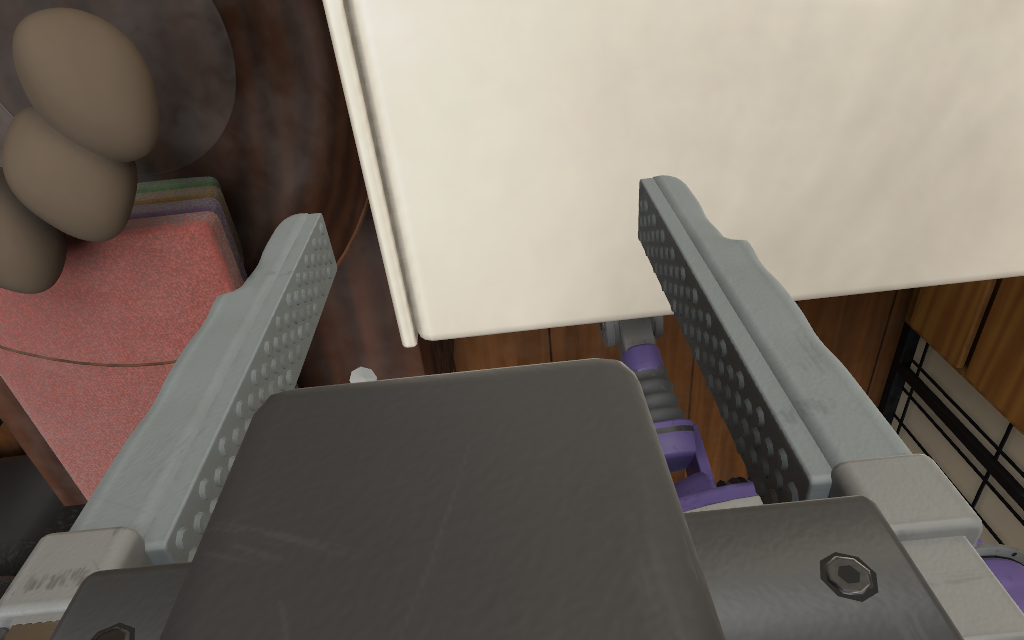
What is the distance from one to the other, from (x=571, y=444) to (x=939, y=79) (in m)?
0.61

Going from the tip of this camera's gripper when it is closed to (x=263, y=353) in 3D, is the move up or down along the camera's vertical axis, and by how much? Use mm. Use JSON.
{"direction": "down", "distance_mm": 31}

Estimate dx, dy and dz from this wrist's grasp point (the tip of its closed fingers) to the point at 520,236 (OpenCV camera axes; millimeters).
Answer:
(15, -49, 394)

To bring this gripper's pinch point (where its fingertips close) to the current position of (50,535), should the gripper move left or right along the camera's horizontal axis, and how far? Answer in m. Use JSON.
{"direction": "left", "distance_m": 0.050}

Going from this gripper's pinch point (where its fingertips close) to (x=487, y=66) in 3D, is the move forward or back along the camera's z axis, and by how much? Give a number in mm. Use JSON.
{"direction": "forward", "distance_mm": 314}

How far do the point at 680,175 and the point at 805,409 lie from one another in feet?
1.58

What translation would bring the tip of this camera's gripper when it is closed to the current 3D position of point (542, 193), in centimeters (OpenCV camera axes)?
(3.3, -8.3, 37.3)

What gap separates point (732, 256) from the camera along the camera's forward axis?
0.407 ft

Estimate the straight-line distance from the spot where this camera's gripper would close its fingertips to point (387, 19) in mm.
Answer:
359

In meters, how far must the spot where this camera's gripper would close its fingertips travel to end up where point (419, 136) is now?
0.37

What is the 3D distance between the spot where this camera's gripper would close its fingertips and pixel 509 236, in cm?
39.6

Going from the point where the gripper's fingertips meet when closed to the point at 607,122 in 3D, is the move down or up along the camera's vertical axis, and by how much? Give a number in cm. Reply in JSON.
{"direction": "up", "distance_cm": 13.4}

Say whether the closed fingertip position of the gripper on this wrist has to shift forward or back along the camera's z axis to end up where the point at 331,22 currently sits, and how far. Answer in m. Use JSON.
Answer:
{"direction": "forward", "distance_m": 0.291}

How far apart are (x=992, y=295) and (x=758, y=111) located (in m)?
1.08

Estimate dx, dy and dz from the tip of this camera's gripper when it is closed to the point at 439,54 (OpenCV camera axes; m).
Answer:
(-0.047, -0.173, 0.307)

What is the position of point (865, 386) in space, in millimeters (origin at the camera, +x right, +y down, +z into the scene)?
(940, 177, 1686)

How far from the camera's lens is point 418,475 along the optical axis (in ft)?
0.14

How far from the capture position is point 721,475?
1.84 m

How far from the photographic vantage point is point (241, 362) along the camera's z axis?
0.364 feet

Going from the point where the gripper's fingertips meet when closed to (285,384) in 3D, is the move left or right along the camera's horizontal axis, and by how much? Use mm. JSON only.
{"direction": "left", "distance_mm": 37}
